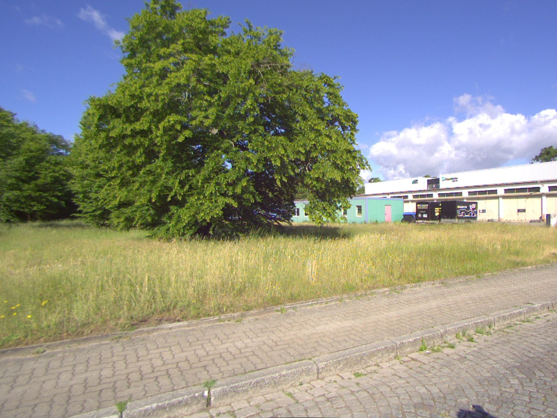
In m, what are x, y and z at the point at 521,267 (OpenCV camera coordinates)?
(5.98, 1.39, 8.02)

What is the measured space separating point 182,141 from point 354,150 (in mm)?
9074

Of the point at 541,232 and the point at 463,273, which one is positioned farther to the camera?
the point at 541,232

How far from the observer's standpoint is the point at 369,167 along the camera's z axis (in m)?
19.1

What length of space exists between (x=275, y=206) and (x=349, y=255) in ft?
40.6

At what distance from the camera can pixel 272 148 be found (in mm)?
12567

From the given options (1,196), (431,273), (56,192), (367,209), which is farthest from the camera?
(56,192)

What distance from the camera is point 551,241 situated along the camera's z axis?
11.2 meters

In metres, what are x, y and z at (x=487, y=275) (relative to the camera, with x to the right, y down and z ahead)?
(4.66, 1.43, 7.31)

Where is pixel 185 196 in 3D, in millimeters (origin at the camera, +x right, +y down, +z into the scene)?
(-3900, -481, 14760)

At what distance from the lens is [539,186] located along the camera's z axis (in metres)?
45.6

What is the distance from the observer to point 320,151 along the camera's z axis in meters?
13.3

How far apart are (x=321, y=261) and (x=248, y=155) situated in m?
7.29

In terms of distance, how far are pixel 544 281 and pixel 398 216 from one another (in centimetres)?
3345

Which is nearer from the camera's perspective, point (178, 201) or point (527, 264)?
point (527, 264)

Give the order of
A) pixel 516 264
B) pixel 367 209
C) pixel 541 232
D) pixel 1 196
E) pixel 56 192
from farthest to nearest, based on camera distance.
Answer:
pixel 56 192, pixel 1 196, pixel 367 209, pixel 541 232, pixel 516 264

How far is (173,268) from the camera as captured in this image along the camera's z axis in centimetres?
640

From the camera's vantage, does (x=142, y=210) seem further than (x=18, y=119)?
No

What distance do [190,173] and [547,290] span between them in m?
12.3

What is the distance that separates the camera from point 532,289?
6.21 m

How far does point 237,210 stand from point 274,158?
721cm

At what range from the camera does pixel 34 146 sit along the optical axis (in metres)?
45.9

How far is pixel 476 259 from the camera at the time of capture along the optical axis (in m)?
8.15
